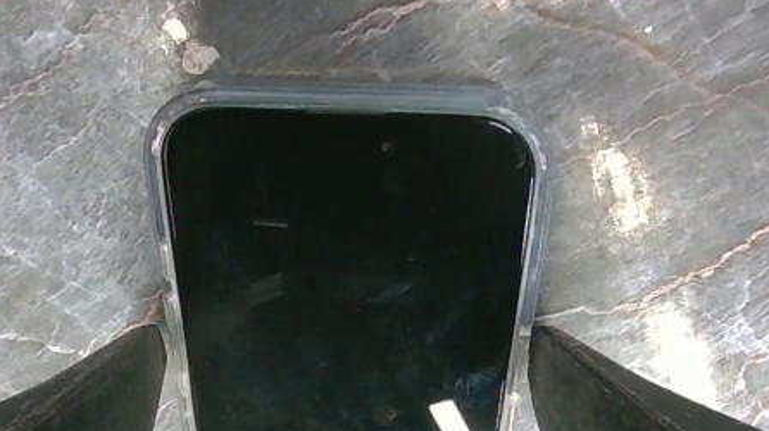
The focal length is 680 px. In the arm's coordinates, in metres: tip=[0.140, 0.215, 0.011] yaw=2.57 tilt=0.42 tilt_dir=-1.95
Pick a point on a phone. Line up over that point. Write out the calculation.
Phone: pixel (350, 231)
Spot straight below the gripper: (345, 340)
Error right in the picture ≈ 0.001 m
Error up in the picture ≈ 0.029 m
Picture right, in the arm's axes = (cos(yaw), sin(yaw)) = (cos(2.57), sin(2.57)) = (-0.841, 0.541)
Picture up, in the arm's axes = (-sin(yaw), cos(yaw)) = (-0.541, -0.841)
Move = error right × picture right + error up × picture up = 0.001 × (-0.841, 0.541) + 0.029 × (-0.541, -0.841) = (-0.017, -0.024) m
Goal = tip + move = (0.140, 0.215) + (-0.017, -0.024) = (0.123, 0.191) m
Distance to move = √((-0.017)² + (-0.024)²) = 0.029 m
Lined up already (within 0.02 m)? 0.029 ≥ 0.02, so no
